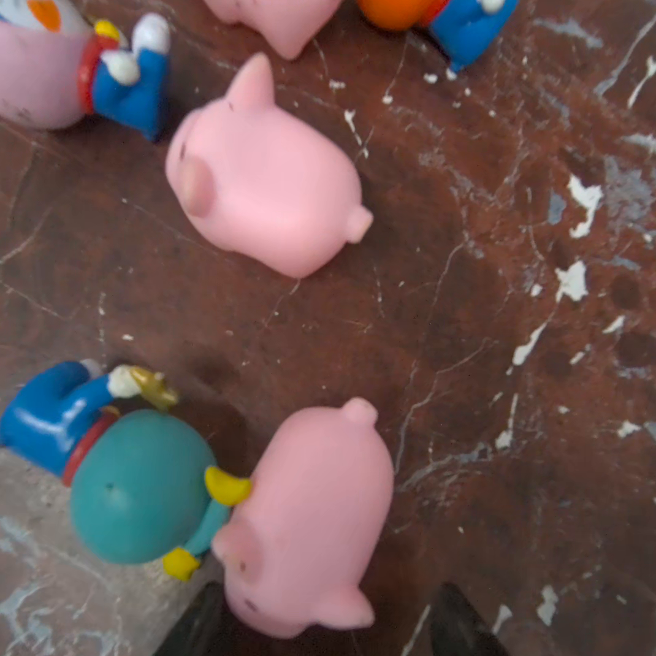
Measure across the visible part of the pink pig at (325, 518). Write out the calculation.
Physical size ~ 3.1 cm
Opposite edges: (238, 506), (382, 527)
Apparent size = sqrt((382 - 238)**2 + (527 - 506)**2) = 146 px
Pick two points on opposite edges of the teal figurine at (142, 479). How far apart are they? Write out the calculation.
Physical size ~ 4.8 cm
Opposite edges: (43, 371), (206, 550)
Apparent size = sqrt((206 - 43)**2 + (550 - 371)**2) = 242 px
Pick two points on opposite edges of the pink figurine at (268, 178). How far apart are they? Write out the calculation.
Physical size ~ 3.4 cm
Opposite edges: (201, 233), (322, 135)
Apparent size = sqrt((322 - 201)**2 + (233 - 135)**2) = 156 px
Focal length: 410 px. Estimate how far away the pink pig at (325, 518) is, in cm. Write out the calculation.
Depth = focal length * physical size / apparent size = 410 * 3.1 / 146 = 8.7 cm
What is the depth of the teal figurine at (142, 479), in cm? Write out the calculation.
Depth = focal length * physical size / apparent size = 410 * 4.8 / 242 = 8.1 cm
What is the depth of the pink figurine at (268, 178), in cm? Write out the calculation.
Depth = focal length * physical size / apparent size = 410 * 3.4 / 156 = 8.9 cm
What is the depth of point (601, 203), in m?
0.12
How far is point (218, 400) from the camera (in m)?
0.11
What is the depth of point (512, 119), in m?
0.12
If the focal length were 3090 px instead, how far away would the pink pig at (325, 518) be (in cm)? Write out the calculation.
Depth = focal length * physical size / apparent size = 3090 * 3.1 / 146 = 65.6 cm
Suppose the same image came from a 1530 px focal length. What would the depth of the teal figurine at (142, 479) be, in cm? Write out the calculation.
Depth = focal length * physical size / apparent size = 1530 * 4.8 / 242 = 30.3 cm
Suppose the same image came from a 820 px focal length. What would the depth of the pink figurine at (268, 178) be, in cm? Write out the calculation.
Depth = focal length * physical size / apparent size = 820 * 3.4 / 156 = 17.9 cm
